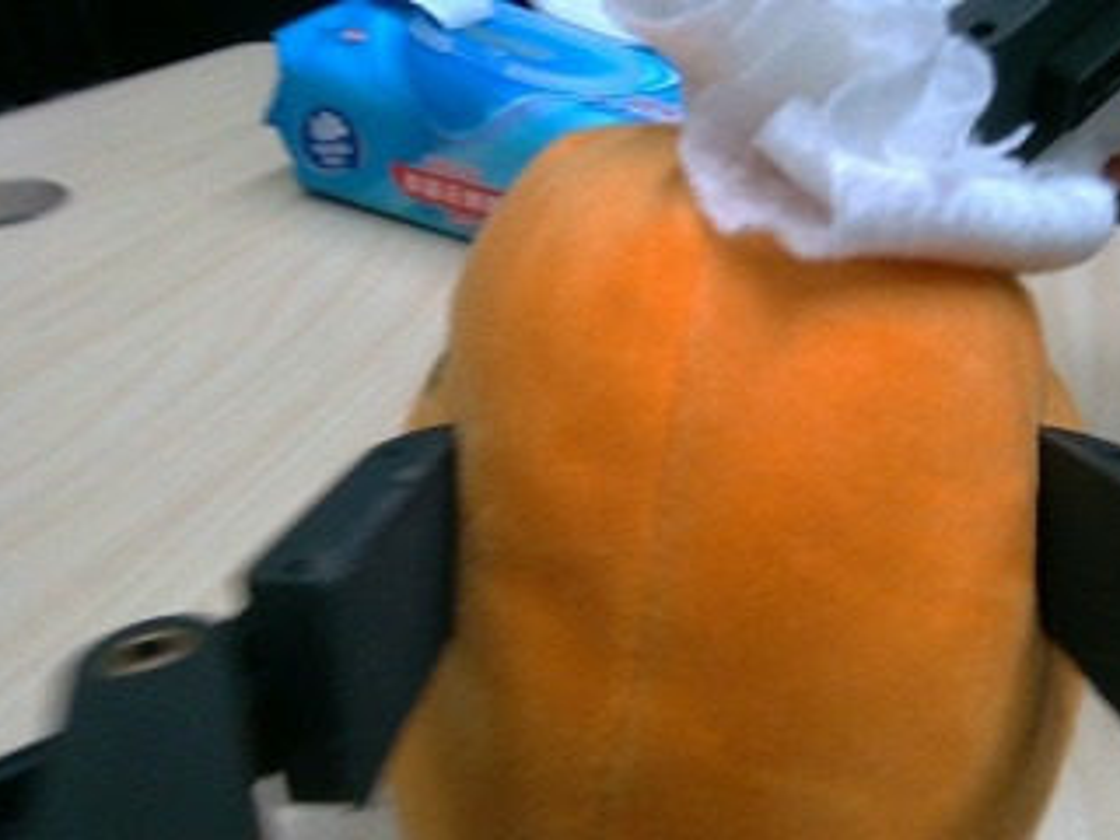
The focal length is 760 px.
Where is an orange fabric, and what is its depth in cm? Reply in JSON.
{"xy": [750, 659], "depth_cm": 7.2}
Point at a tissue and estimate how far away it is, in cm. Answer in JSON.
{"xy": [838, 162], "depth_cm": 8.4}
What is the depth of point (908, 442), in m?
0.075
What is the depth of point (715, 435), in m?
0.074
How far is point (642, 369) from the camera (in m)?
0.075
